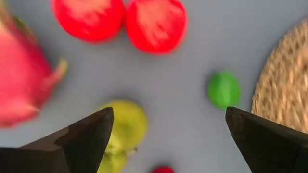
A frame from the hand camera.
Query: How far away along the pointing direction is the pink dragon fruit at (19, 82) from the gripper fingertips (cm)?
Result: ~5.5 cm
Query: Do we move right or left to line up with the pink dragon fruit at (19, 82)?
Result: left
